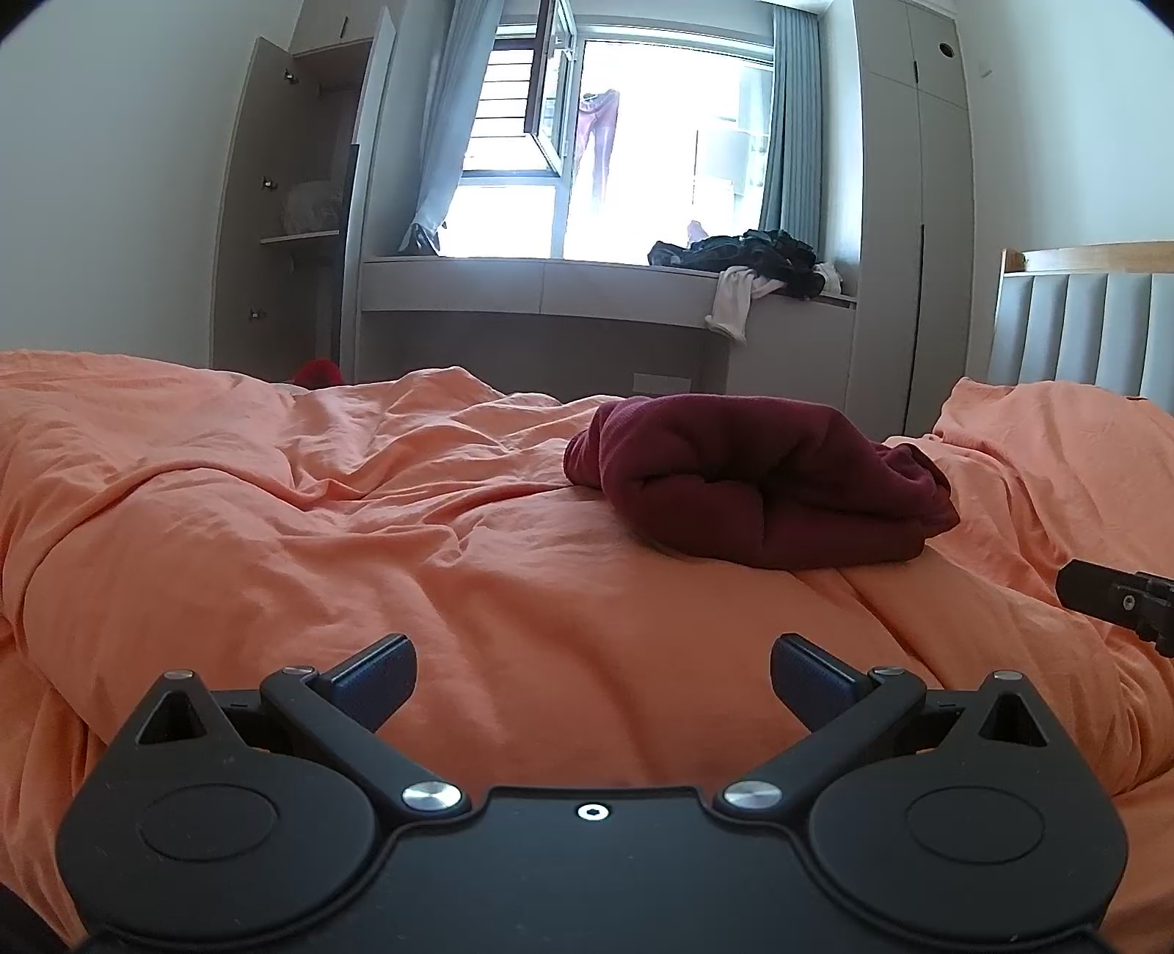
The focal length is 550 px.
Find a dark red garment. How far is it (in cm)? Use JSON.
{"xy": [764, 485], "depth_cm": 27.4}
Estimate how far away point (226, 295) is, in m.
1.657
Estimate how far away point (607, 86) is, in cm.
219.9
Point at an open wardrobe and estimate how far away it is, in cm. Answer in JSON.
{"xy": [294, 206], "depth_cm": 183.4}
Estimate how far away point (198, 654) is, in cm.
17.4
